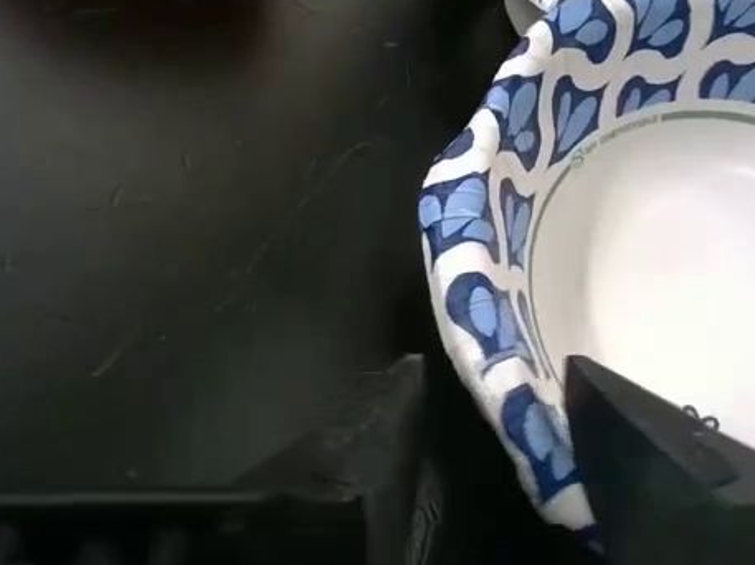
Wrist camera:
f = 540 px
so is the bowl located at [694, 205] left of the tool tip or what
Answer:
No
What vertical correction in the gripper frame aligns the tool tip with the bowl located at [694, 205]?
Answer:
Shift 0.9 in up.
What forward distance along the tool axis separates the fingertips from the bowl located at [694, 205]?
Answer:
The bowl located at [694, 205] is 2.6 in ahead.
